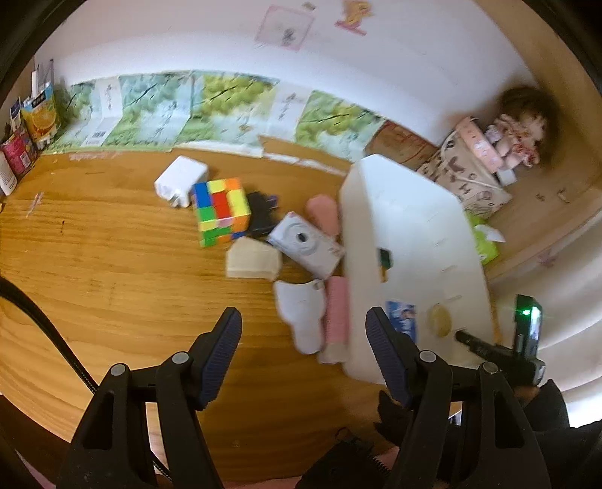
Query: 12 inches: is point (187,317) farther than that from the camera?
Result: No.
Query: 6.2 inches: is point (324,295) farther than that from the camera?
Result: Yes.
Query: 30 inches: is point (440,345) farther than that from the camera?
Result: No.
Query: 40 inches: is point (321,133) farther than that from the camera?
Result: No.
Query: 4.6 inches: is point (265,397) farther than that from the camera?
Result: Yes.
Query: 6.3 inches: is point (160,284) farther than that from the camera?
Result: Yes.
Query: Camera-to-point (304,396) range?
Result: Approximately 8.7 inches.
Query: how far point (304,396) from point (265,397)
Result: Approximately 1.7 inches.
